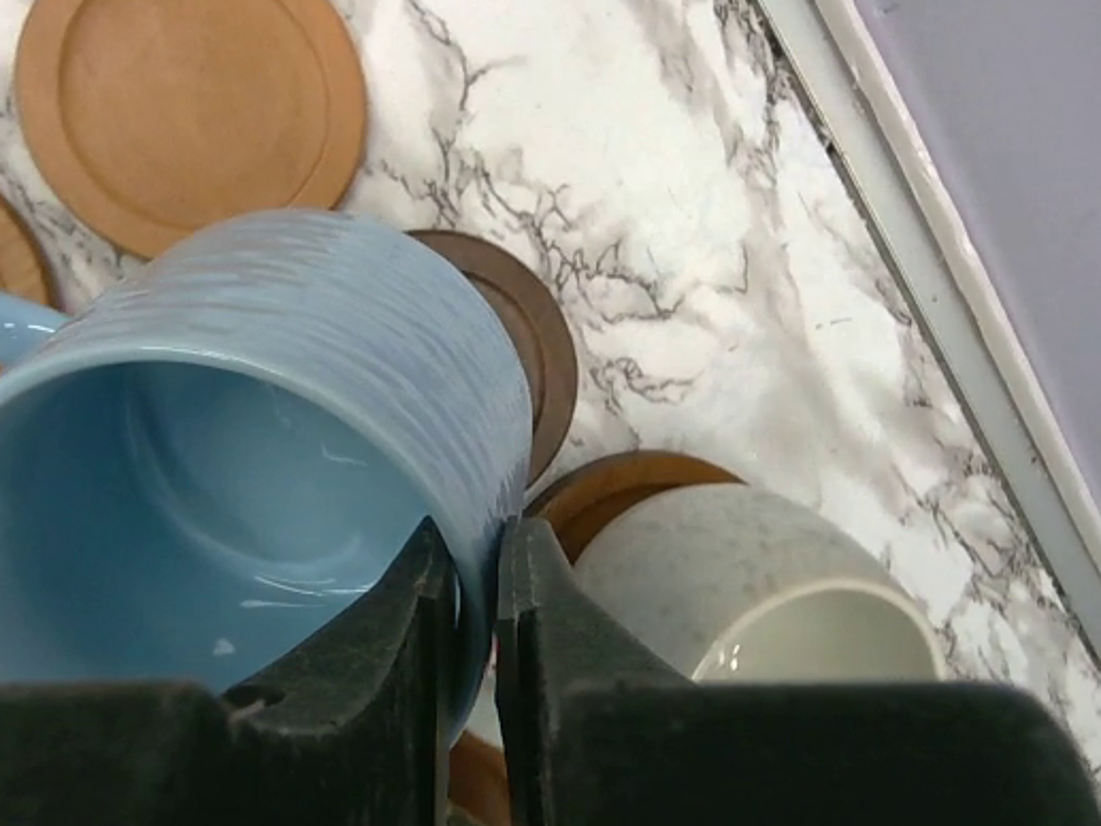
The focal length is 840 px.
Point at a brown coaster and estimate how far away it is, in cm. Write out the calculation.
Position in the image: (192, 88)
Endpoints: (22, 124), (348, 33)
Size in the image = √((348 − 22)² + (124 − 33)²) = 338 px
True size ≈ 8.9 cm
Depth = focal length × true size ÷ size in the image = 840 × 8.9 ÷ 338 = 22.1 cm
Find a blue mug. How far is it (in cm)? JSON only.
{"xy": [199, 460], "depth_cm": 17.6}
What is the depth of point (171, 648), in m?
0.164
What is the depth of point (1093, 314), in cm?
28.2
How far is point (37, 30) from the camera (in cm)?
21.4
